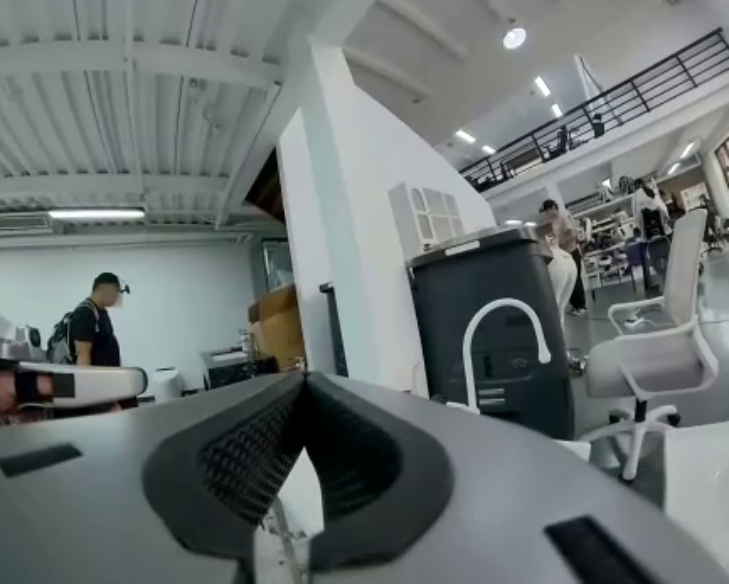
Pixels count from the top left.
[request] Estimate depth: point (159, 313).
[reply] approx. 3.22 m
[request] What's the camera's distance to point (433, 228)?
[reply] approx. 2.50 m
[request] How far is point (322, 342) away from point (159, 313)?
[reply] approx. 3.21 m
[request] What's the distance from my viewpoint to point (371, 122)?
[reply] approx. 2.56 m
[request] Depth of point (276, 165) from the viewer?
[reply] approx. 2.36 m
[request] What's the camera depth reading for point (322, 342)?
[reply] approx. 1.81 m
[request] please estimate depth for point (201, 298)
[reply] approx. 3.64 m
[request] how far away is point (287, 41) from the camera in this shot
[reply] approx. 1.10 m
